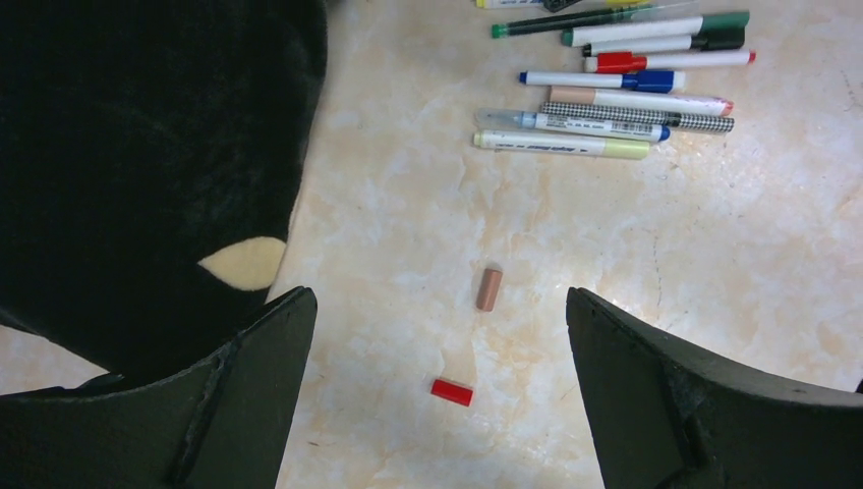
What about the green cap located at column 711, row 20, within 170 mm of the jaw tips? no
Under 100 mm from my fingertips to the yellow cap located at column 621, row 148? no
